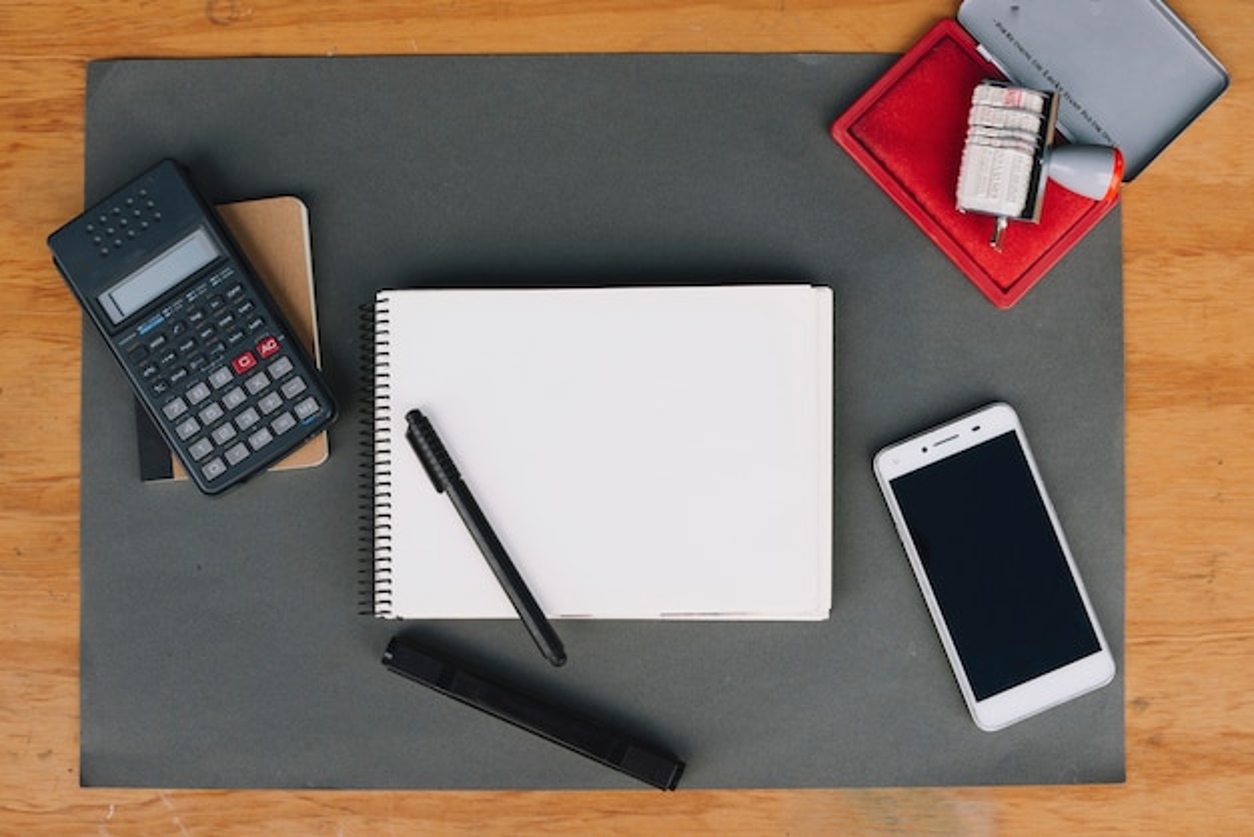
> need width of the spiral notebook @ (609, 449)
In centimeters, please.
Somewhere near 20.8 centimeters.
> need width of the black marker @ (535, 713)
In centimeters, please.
Somewhere near 1.6 centimeters.
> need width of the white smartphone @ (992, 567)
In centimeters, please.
Somewhere near 6.9 centimeters.
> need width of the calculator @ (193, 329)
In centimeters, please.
Somewhere near 7.2 centimeters.
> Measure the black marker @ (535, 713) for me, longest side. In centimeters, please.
14.5 centimeters end to end.
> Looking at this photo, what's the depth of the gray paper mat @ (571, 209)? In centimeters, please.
72.5 centimeters or so.
